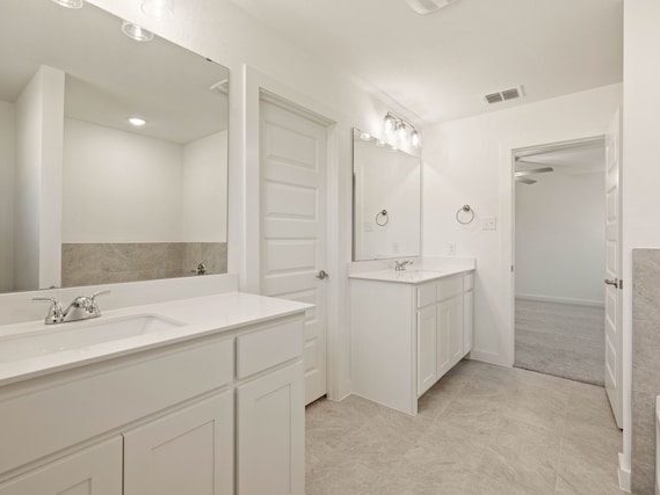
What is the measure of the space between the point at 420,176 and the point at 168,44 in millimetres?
2608

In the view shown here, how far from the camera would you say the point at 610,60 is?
225 centimetres

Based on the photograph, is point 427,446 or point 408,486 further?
point 427,446

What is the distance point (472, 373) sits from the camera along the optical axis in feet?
9.44

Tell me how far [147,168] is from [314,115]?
45.9 inches

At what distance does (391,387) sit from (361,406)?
25 centimetres

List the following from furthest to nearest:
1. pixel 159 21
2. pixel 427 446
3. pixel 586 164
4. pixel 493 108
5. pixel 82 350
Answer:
pixel 586 164, pixel 493 108, pixel 427 446, pixel 159 21, pixel 82 350

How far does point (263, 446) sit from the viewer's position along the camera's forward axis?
1.22 metres

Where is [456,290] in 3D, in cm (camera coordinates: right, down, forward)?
(107, 36, 280)

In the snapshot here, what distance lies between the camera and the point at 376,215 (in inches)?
113

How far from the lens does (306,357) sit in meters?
2.27

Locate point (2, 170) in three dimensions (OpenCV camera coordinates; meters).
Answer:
(-1.10, -0.26, 1.13)

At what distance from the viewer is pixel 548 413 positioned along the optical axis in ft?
7.25

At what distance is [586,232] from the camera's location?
5.59 m

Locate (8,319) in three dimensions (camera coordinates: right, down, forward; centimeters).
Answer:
(-107, 24, 112)

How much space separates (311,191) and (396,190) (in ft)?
3.80

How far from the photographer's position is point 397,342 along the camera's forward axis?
2.24m

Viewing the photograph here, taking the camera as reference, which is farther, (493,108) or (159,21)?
(493,108)

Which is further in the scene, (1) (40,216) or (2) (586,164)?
(2) (586,164)

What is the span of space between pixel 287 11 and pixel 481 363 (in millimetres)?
3184

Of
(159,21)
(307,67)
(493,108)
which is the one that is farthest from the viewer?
(493,108)

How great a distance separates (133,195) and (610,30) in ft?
9.04

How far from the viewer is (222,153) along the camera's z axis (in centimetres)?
174
